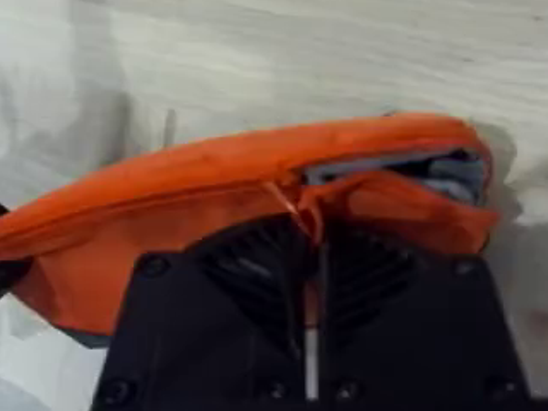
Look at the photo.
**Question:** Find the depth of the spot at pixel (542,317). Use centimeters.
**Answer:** Around 24.8cm.

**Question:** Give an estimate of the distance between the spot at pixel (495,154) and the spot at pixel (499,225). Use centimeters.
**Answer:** 2.9cm or so.

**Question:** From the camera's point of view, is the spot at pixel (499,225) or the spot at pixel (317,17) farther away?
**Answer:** It's the spot at pixel (317,17).

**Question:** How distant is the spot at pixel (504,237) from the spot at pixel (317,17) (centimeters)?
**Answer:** They're about 13.3cm apart.

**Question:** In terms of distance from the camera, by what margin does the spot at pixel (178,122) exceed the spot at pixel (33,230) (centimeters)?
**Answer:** Just about 8.2cm.

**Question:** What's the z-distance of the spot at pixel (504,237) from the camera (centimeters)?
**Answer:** The depth is 25.5cm.

